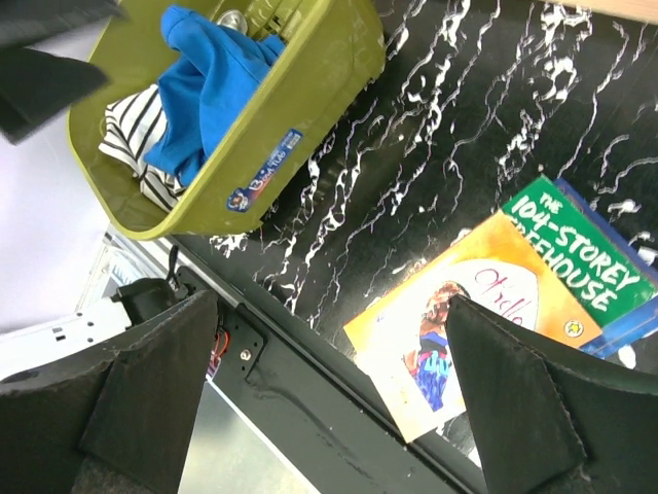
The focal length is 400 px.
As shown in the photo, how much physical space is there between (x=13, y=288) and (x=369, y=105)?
65.1 cm

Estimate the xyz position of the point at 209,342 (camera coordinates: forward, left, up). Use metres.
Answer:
(0.143, 0.044, -0.032)

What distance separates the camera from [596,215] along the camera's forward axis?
363 mm

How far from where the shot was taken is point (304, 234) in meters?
0.528

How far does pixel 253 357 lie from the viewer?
0.545 m

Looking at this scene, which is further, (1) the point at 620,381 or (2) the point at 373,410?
(2) the point at 373,410

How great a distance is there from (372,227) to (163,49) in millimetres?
376

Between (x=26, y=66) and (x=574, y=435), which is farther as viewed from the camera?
(x=26, y=66)

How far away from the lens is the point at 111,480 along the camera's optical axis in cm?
8.1

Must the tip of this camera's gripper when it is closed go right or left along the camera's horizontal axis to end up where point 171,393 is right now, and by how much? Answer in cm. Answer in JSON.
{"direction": "left", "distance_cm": 4.2}

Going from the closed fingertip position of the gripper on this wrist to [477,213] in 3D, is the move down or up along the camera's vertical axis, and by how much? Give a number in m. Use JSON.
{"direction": "up", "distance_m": 0.059}

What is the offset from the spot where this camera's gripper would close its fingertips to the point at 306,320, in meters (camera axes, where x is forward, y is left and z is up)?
(0.368, 0.032, -0.069)

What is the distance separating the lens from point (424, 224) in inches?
17.81

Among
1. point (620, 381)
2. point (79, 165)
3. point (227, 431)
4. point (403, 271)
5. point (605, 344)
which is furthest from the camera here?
point (227, 431)

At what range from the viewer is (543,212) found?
34.9cm

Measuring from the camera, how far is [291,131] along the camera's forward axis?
430 mm

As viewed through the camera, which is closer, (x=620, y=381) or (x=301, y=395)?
(x=620, y=381)

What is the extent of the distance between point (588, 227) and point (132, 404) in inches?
14.10

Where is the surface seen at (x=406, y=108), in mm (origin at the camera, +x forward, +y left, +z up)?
(472, -86, 168)

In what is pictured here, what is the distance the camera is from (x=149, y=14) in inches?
19.86

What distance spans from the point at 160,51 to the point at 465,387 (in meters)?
0.590

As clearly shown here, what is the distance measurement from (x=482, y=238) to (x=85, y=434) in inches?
13.77

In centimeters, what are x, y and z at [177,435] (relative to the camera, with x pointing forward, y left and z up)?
(11.3, 4.4, -5.2)

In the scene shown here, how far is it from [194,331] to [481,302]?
296 millimetres

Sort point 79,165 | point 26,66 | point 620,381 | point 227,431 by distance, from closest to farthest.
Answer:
point 620,381, point 26,66, point 79,165, point 227,431

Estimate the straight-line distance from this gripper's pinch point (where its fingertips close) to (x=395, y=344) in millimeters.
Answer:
268

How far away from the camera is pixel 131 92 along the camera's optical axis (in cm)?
55.1
